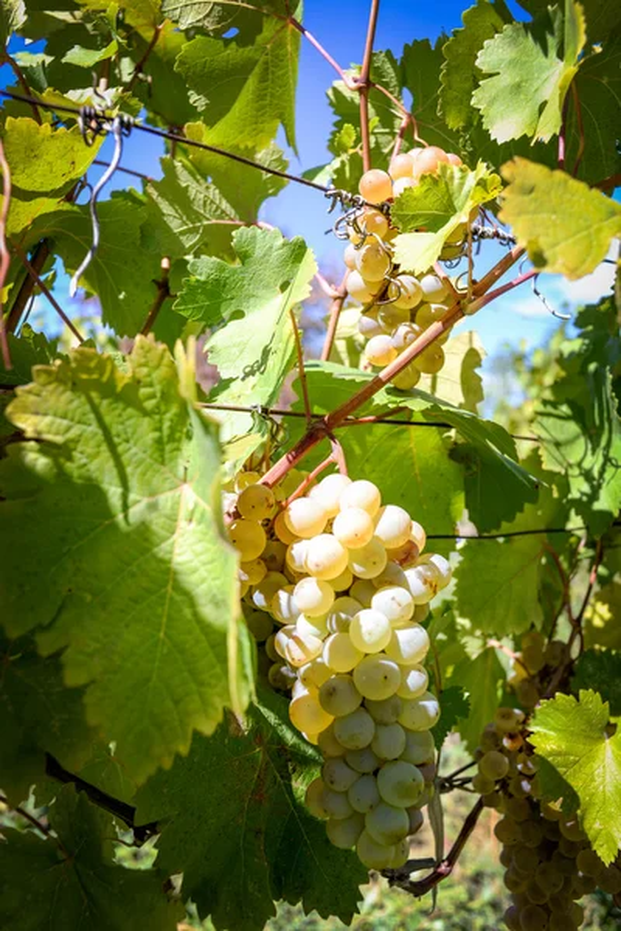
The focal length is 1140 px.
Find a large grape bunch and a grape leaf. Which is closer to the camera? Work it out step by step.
Large grape bunch: at (348, 650), depth ≈ 45.4 cm
Grape leaf: at (112, 256), depth ≈ 60.4 cm
Compare the depths: 45.4 < 60.4
Answer: large grape bunch
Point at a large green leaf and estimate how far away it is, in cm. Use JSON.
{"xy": [244, 84], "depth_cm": 61.9}
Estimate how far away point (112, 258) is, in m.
0.605
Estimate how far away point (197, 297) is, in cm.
52.1
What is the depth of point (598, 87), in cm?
54.5
